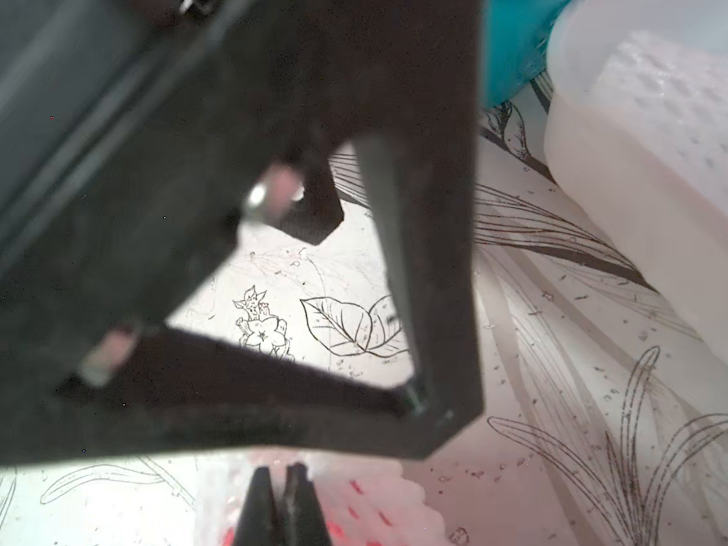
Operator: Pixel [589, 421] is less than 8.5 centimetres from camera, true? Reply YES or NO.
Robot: NO
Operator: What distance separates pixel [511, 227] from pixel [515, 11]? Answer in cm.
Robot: Looks like 9.0 centimetres.
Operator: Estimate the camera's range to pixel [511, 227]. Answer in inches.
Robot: About 9.2 inches.
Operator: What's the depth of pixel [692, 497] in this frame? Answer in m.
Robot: Roughly 0.185 metres from the viewpoint.
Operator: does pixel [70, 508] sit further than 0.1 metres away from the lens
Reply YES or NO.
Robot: YES
